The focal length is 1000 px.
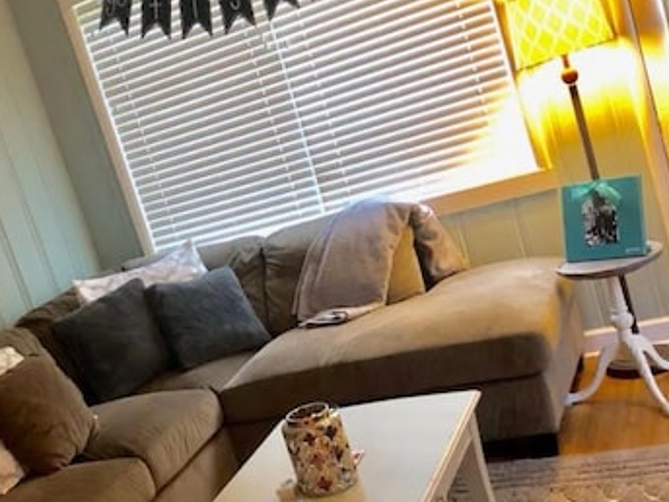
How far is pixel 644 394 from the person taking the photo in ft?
12.1

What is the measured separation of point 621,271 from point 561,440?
61cm

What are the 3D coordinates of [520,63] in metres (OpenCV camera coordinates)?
(0.68, -0.69, 3.89)

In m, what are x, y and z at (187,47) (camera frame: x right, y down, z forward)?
(-0.68, -0.93, 4.64)

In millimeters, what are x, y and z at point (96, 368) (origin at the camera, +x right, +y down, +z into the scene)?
(-922, 454, 3795)

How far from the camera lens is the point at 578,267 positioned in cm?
365

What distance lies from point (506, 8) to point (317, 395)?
1.65 m

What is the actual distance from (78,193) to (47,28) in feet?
2.63

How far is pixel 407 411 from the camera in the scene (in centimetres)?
281

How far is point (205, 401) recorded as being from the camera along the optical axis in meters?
3.51

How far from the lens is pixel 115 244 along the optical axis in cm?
495

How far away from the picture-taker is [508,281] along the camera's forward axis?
3779 mm

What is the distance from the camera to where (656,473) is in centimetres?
303

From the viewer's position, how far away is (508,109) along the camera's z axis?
429 centimetres

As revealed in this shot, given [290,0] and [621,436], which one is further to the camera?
[290,0]

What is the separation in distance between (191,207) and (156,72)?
2.13ft

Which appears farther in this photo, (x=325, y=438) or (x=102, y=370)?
(x=102, y=370)

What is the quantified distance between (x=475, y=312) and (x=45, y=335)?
1708 millimetres

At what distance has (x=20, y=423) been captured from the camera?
3.07 meters

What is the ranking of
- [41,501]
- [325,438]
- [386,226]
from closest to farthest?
[325,438]
[41,501]
[386,226]

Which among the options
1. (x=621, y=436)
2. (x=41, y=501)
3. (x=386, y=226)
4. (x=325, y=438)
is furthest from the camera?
(x=386, y=226)

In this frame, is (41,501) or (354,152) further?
(354,152)

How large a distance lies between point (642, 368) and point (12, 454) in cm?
214
